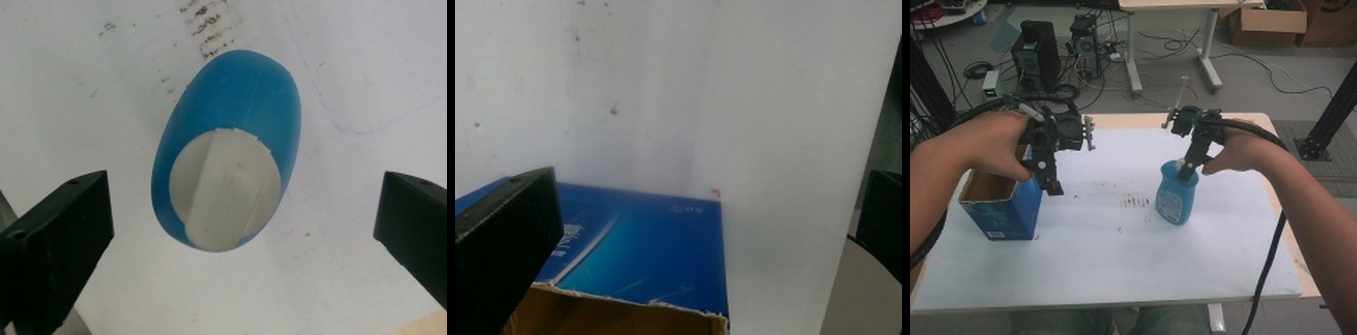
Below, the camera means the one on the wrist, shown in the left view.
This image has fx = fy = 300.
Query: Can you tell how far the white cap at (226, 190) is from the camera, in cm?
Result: 8.1 cm
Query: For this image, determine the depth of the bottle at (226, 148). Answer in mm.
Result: 84 mm
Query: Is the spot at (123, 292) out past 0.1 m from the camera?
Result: yes
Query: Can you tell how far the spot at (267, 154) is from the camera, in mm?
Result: 90 mm
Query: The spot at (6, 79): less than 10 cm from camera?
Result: no
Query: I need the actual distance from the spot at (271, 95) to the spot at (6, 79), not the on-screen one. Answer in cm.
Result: 25.9 cm
